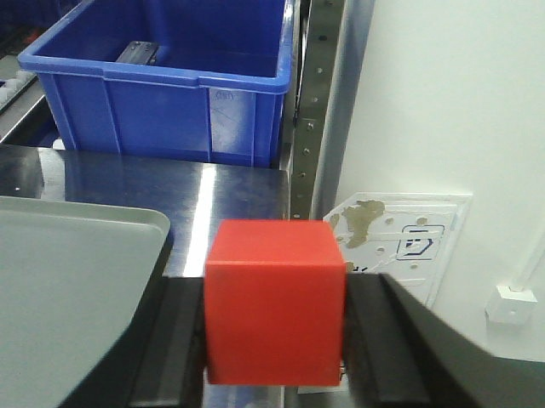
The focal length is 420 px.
- Suppose the photo fades out column by column, beginning on the right. Is the tray @ (78, 263) gone before the middle of the picture?
- no
- Which side, left or right, should the arm veer to deliberately nudge the tray @ (78, 263)?
- left
